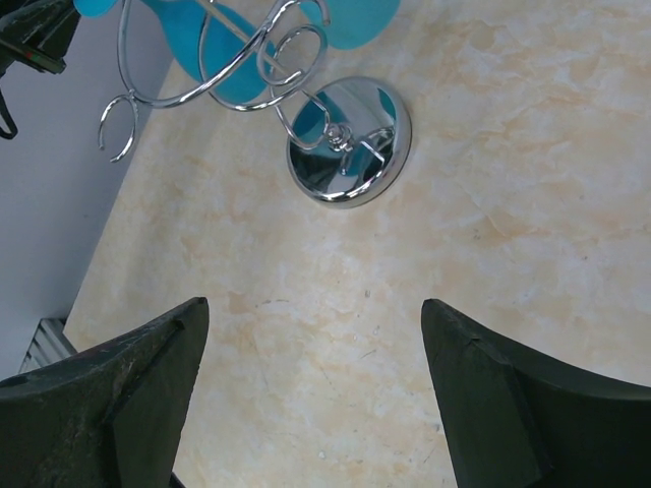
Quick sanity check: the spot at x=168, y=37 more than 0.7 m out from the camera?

No.

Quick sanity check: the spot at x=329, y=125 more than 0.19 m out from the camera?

Yes.

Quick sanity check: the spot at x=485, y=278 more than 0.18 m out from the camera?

Yes.

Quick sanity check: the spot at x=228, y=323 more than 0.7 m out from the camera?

No.

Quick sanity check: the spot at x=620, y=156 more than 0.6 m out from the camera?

No.

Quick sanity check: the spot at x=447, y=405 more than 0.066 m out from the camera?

Yes.

